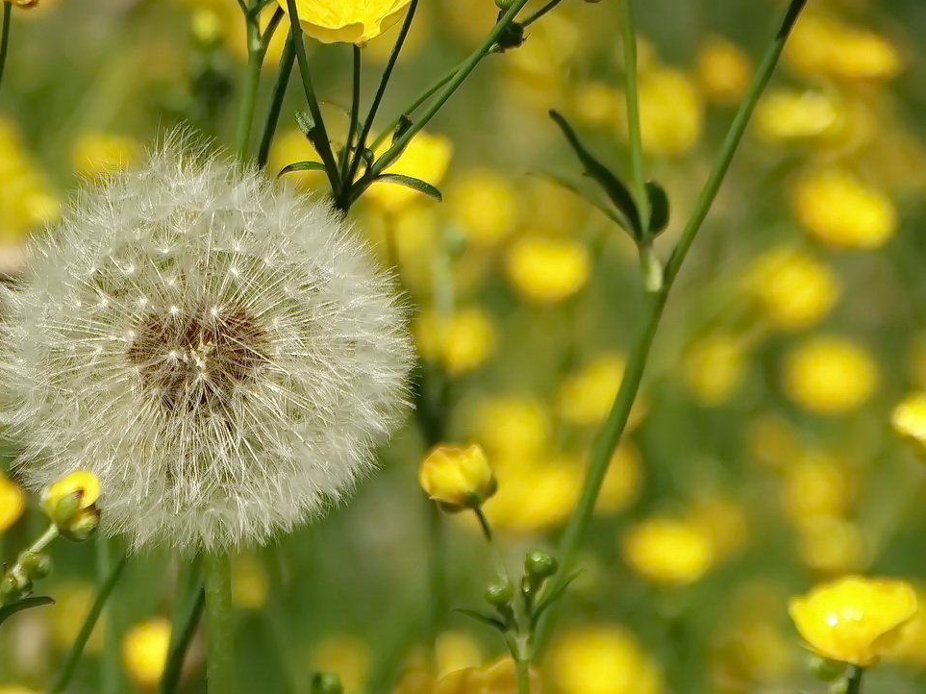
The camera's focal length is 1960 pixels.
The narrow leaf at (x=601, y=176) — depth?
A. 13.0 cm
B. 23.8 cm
B. 23.8 cm

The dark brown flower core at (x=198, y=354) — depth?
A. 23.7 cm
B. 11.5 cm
A. 23.7 cm

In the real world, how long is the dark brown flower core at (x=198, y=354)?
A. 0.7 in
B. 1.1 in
A. 0.7 in

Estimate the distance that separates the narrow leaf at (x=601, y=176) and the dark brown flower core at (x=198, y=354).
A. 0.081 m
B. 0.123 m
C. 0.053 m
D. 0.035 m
C. 0.053 m

